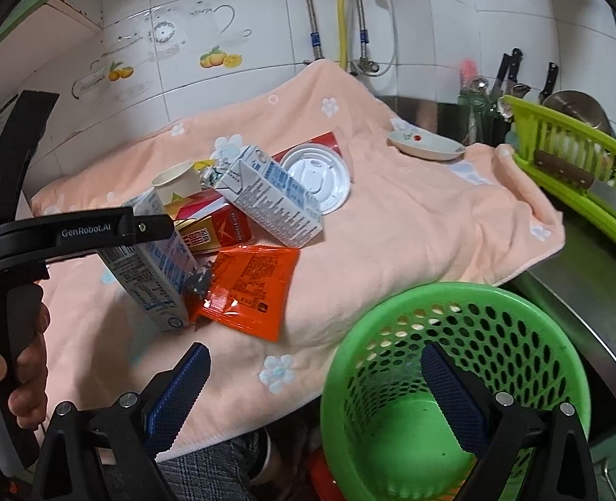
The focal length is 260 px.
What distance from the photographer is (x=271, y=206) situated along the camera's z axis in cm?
24.4

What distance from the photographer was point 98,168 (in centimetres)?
46.3

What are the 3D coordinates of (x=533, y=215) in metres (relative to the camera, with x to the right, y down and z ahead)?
(0.340, -0.062, 0.288)

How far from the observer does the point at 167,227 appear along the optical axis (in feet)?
0.567

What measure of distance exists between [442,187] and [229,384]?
39.3 centimetres

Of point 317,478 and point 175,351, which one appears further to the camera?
point 317,478

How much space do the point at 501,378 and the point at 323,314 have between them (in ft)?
0.882

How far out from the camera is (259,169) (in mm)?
236

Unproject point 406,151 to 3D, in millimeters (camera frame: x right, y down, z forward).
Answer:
(201, -209, 494)

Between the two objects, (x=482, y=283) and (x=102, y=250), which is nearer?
(x=102, y=250)

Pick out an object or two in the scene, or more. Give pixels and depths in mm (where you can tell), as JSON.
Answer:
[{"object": "green basket", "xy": [528, 322], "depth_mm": 210}, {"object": "steel counter", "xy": [593, 279]}, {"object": "plaid trouser leg", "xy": [211, 485], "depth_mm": 144}, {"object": "orange wrapper", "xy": [250, 288], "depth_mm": 207}]

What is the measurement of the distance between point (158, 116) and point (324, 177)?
46.3 centimetres

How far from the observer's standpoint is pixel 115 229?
109 mm

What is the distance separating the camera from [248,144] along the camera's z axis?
571 mm

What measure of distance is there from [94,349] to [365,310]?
27.7 centimetres

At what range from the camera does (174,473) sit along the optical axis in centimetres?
13.8

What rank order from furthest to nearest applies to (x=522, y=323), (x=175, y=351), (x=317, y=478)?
(x=317, y=478)
(x=522, y=323)
(x=175, y=351)

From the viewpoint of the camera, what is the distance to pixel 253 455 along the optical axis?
228 mm
